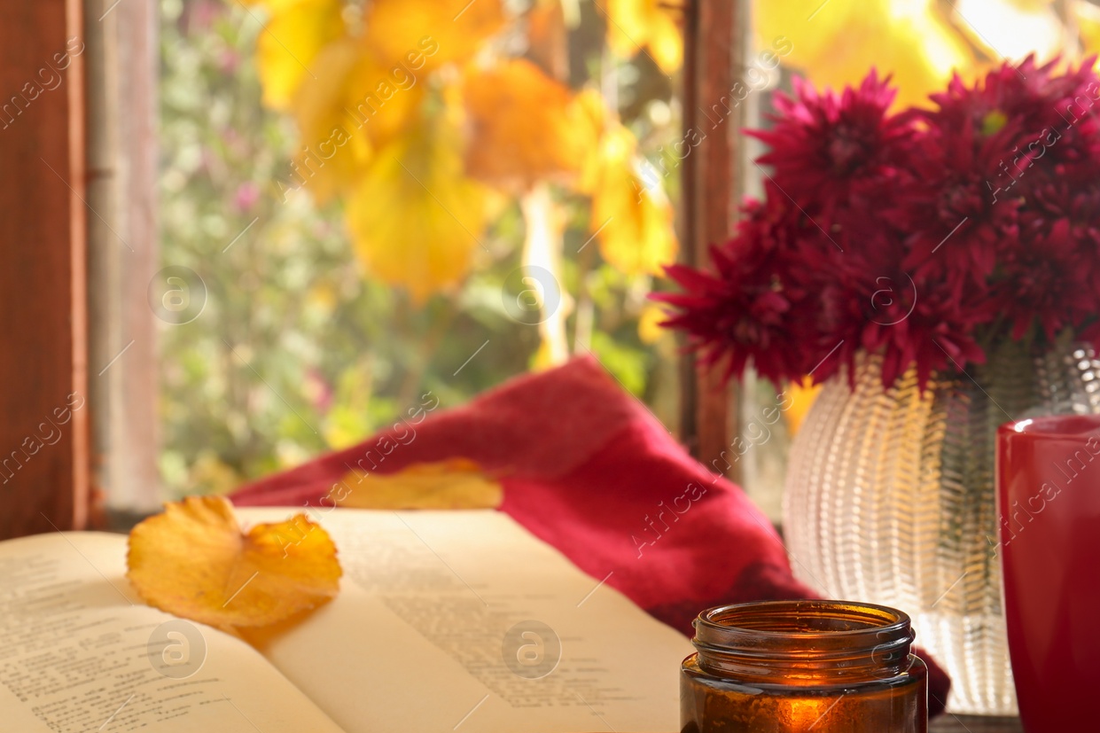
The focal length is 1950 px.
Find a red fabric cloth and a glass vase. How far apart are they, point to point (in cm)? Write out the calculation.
Red fabric cloth: at (589, 492), depth ≈ 73.1 cm
Glass vase: at (940, 489), depth ≈ 62.6 cm
Gap in the image plane ≈ 11.9 cm
Depth gap = 73.1 - 62.6 = 10.5 cm
Total distance = √(gap in the image plane² + depth gap²) = √(11.9² + 10.5²) = 15.9 cm
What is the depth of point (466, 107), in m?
0.89
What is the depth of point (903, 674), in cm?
51.2
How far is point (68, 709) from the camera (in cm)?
53.3
